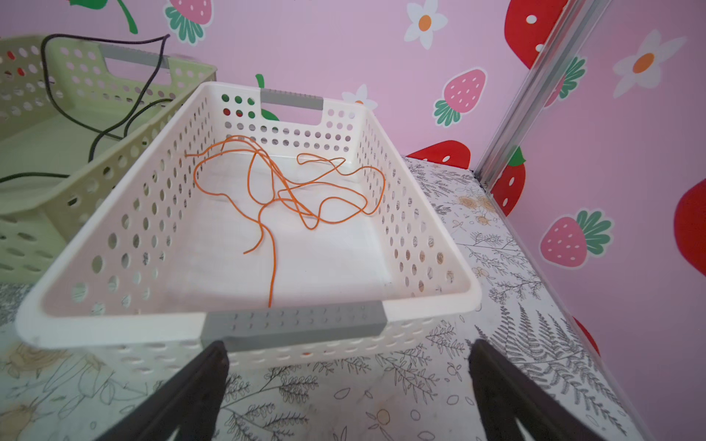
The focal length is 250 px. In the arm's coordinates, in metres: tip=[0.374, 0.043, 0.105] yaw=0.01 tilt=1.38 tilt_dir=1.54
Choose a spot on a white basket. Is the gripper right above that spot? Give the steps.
White basket: pixel (153, 267)
Going straight down, the gripper lands at: (317, 428)
Error right in the image ≈ -0.124 m
Error up in the image ≈ 0.072 m
Image right, in the arm's axes = (cos(yaw), sin(yaw)) = (cos(0.01), sin(0.01)) = (1.000, 0.010)
Image up, in the arm's axes = (-sin(yaw), cos(yaw)) = (-0.010, 1.000)
Move = error right × image right + error up × image up = -0.124 × (1.000, 0.010) + 0.072 × (-0.010, 1.000) = (-0.125, 0.071) m
Target = tip + move = (0.374, 0.043) + (-0.125, 0.071) = (0.249, 0.114) m
Length of the move = √((-0.125)² + 0.071²) = 0.144 m
Lined up (within 0.02 m)? 0.144 ≥ 0.02, so no
